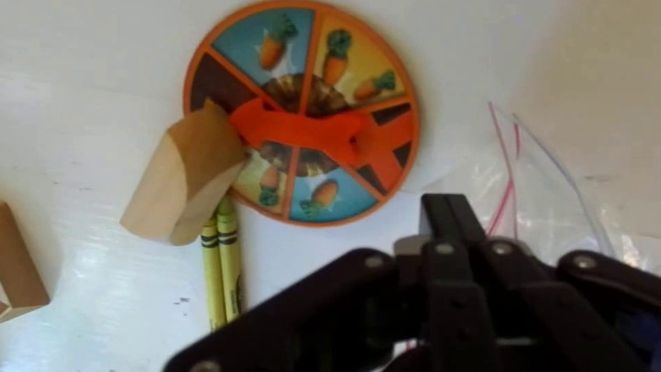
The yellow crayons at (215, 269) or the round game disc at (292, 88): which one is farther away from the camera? The yellow crayons
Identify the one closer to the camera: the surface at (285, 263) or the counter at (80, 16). The counter at (80, 16)
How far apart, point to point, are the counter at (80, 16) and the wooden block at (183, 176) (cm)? 7.6 cm
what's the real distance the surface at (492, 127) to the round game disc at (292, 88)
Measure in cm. 7.9 cm
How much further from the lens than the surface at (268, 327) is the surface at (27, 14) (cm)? 10.4 cm
